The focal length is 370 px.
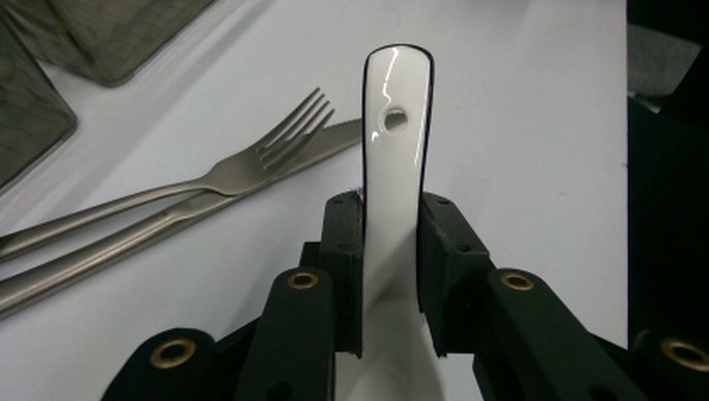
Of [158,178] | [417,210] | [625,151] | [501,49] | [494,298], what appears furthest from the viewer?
[501,49]

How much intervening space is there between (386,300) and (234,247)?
8.3 cm

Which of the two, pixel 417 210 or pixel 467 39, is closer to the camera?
pixel 417 210

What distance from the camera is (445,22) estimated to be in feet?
0.797

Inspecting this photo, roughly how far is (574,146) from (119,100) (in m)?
0.238

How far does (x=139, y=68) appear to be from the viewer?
0.641ft

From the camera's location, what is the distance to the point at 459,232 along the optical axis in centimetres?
8.3

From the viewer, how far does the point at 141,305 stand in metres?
0.134

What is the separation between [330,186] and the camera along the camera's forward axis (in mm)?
168

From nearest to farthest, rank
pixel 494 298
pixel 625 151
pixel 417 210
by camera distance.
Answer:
pixel 494 298 < pixel 417 210 < pixel 625 151

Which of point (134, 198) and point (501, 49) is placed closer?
point (134, 198)

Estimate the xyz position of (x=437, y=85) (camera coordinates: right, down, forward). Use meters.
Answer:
(0.048, -0.066, 0.210)

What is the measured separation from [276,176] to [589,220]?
14.6cm

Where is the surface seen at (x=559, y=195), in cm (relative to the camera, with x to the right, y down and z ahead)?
(9.9, -0.2, 17.6)

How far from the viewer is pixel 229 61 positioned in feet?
0.676

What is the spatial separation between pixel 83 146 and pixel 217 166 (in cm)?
6.6

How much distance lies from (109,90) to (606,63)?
0.971 feet

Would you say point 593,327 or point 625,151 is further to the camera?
point 625,151

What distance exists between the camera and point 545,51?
235 millimetres

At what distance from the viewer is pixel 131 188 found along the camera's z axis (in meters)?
0.159

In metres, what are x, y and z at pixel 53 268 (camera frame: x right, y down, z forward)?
(-0.112, 0.025, 0.134)

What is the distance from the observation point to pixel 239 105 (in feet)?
0.622

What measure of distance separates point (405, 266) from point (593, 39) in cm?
25.2
